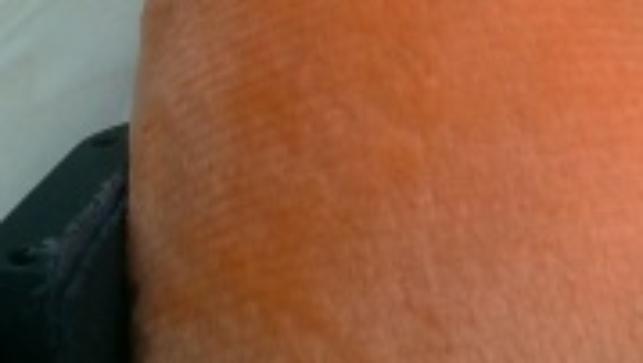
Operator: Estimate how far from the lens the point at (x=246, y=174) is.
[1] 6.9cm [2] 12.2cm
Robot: 1
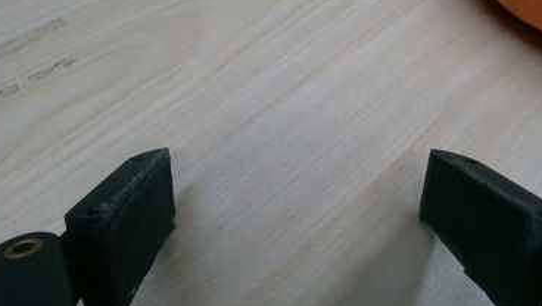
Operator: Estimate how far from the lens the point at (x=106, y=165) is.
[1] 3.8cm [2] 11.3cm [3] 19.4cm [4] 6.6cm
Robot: 2
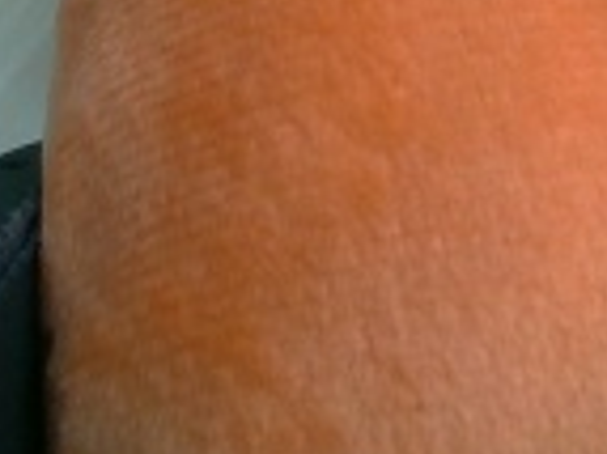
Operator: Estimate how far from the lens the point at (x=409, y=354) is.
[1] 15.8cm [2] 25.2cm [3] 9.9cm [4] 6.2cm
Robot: 4
